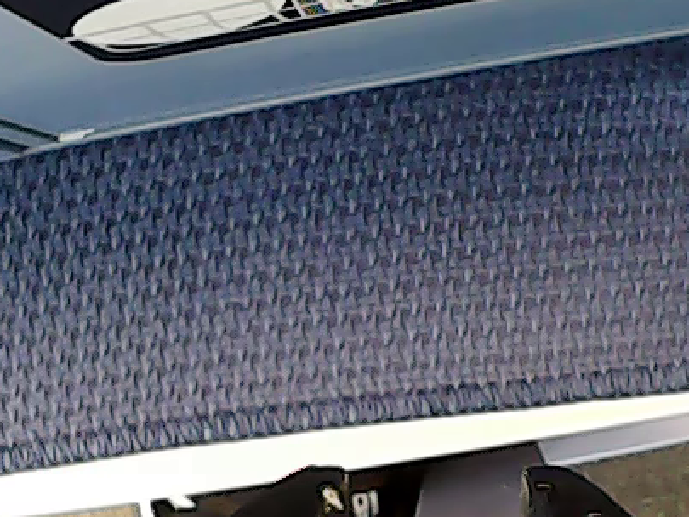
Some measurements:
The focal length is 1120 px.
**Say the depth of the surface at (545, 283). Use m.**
0.338 m

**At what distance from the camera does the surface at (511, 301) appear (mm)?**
339 mm

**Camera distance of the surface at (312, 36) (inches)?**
10.1 in

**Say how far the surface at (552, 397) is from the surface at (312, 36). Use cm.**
14.5 cm

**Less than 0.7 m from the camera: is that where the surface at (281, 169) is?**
Yep

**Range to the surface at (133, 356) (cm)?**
34.7 cm

